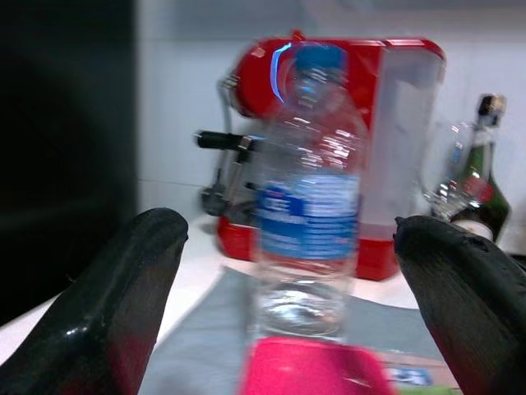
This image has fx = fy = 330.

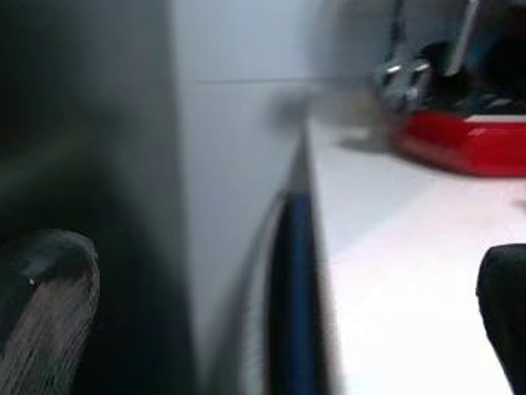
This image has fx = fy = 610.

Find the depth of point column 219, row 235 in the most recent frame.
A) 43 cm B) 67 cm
B
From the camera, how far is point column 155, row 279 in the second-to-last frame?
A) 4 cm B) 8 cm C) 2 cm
B
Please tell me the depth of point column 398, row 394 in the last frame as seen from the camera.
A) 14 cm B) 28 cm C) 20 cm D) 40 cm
C
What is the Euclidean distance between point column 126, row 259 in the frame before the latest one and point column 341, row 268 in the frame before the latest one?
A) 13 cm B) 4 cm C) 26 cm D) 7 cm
A
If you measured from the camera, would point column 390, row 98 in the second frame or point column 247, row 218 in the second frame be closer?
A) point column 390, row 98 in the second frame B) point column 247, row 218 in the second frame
A
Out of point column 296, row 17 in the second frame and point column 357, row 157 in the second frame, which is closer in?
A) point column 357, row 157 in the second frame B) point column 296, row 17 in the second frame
A
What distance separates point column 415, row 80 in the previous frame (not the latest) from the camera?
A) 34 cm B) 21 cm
A
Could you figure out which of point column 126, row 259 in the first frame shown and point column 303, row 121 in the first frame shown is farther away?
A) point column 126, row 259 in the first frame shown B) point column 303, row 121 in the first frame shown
B
